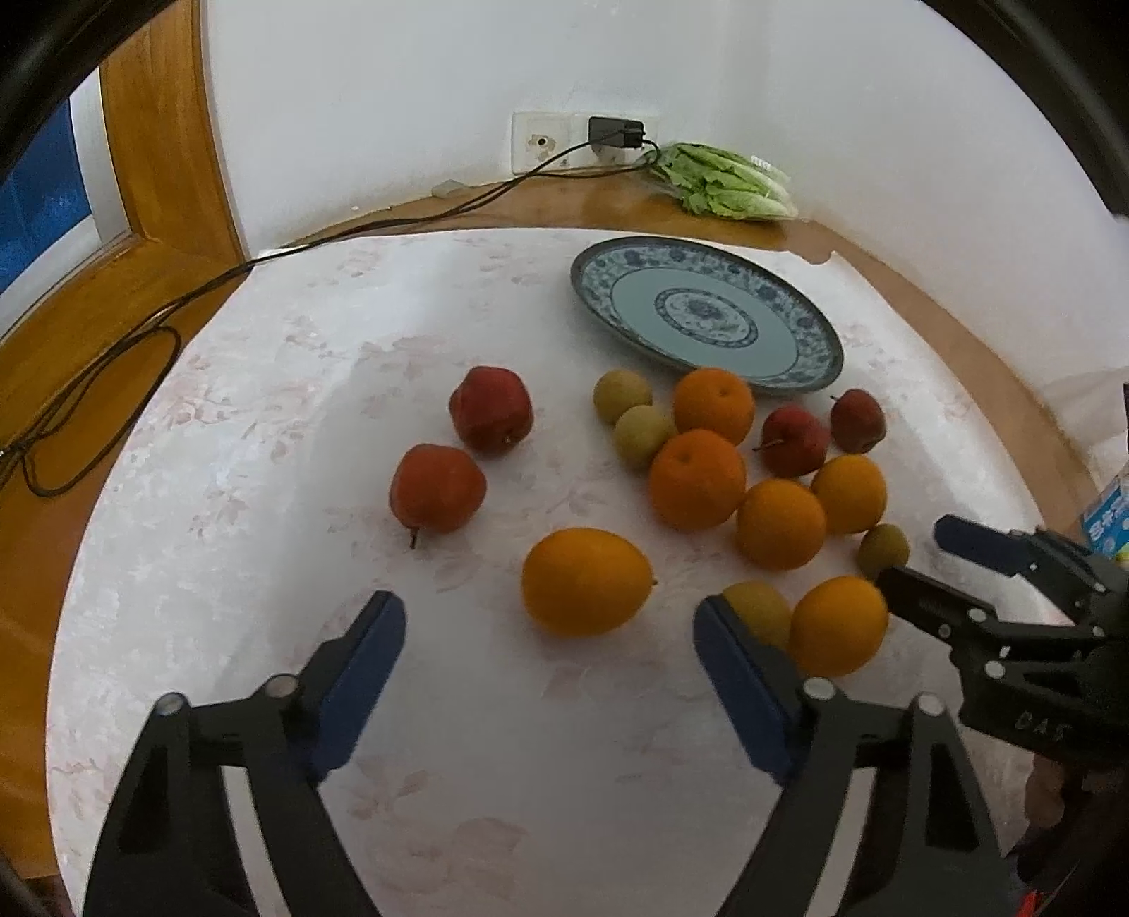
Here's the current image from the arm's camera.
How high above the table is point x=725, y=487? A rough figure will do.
1 inch.

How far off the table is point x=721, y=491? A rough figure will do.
1 inch.

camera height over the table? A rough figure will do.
5 inches.

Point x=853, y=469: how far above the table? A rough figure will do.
1 inch.

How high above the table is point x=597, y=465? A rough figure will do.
0 inches.

